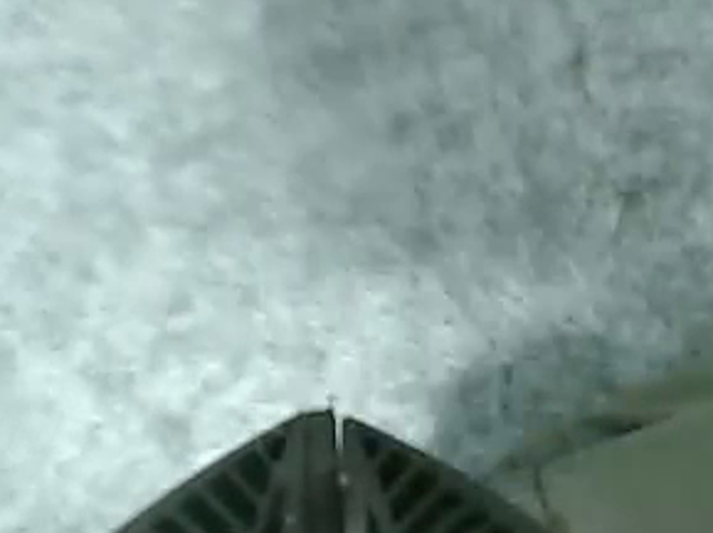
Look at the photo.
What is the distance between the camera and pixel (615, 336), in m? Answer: Estimated at 0.144 m.
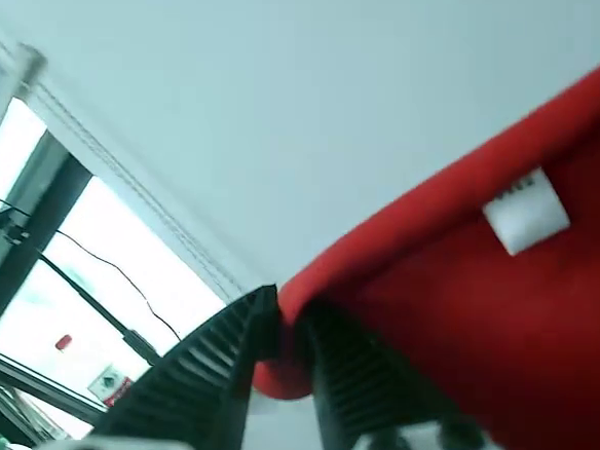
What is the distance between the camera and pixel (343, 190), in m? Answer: Estimated at 0.699 m.
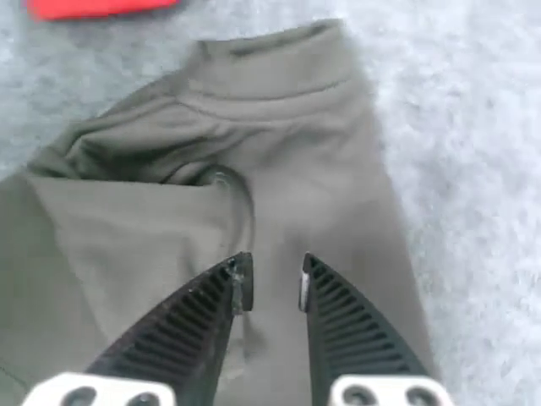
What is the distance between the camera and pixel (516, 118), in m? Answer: Estimated at 0.176 m.
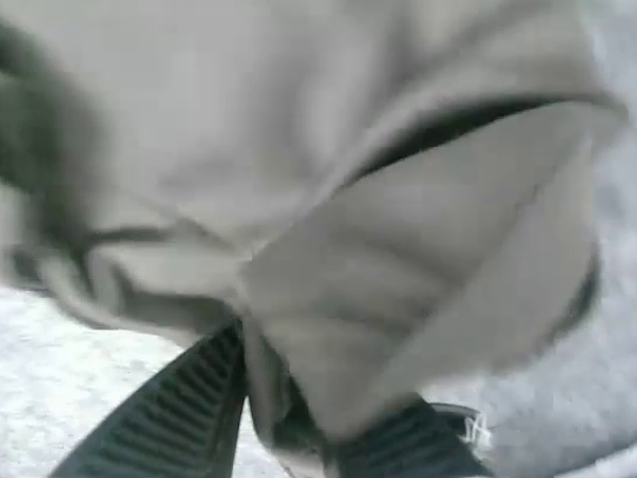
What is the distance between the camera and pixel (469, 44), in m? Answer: Estimated at 0.123 m.
